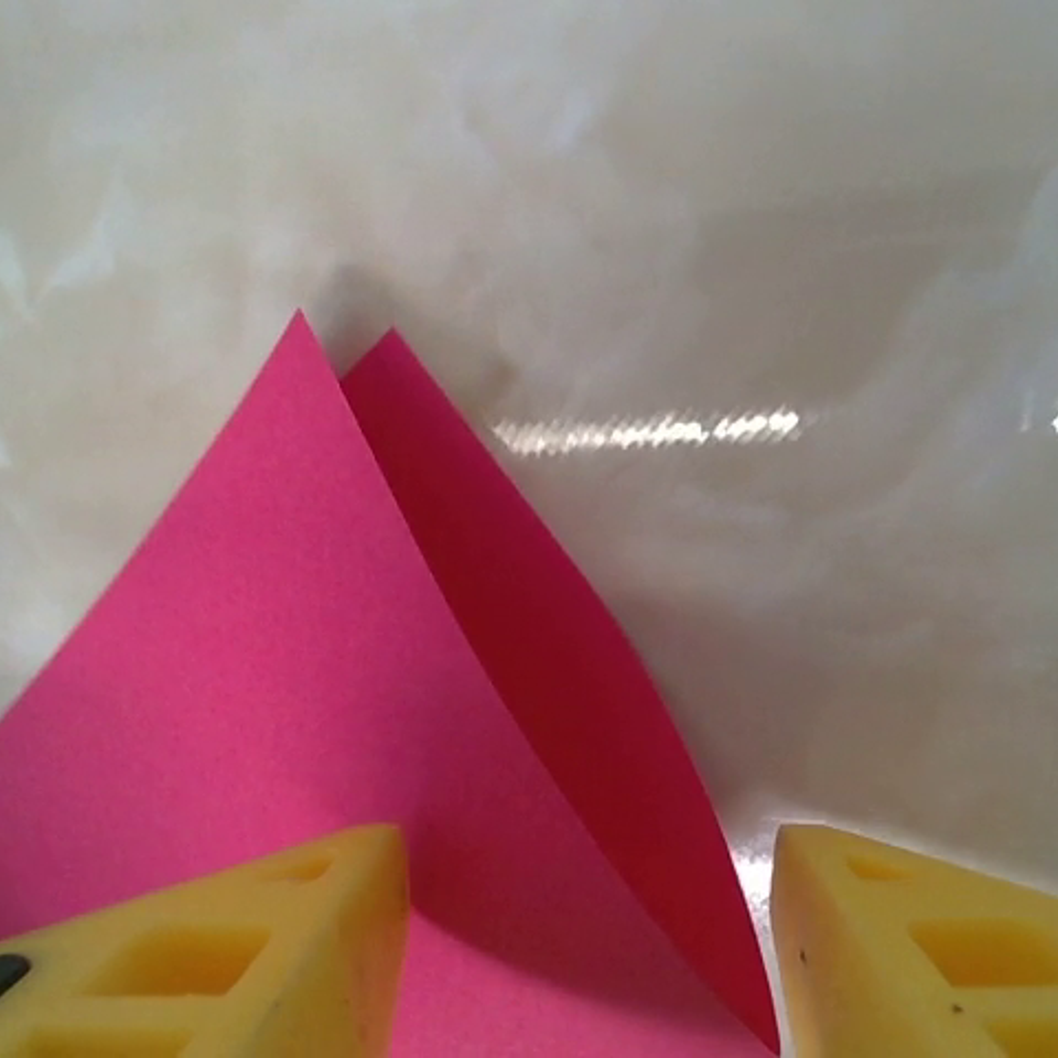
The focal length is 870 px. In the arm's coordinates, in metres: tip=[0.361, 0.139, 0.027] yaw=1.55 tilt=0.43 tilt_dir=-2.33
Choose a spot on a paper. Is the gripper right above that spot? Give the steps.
Paper: at (322, 662)
Spot straight below the gripper: (623, 816)
Gap right in the picture ~ -0.039 m
Gap up in the picture ~ 0.016 m
Picture right, in the arm's axes = (cos(yaw), sin(yaw)) = (cos(1.55), sin(1.55)) = (0.021, 1.000)
Picture up, in the arm's axes = (-sin(yaw), cos(yaw)) = (-1.000, 0.021)
Move = gap right * picture right + gap up * picture up = -0.039 * (0.021, 1.000) + 0.016 * (-1.000, 0.021) = (-0.017, -0.039) m
Target = tip + move = (0.361, 0.139) + (-0.017, -0.039) = (0.344, 0.100) m
Length of the move = sqrt((-0.017)**2 + (-0.039)**2) = 0.043 m
Lined up (within 0.02 m)? 0.043 >= 0.02, so no
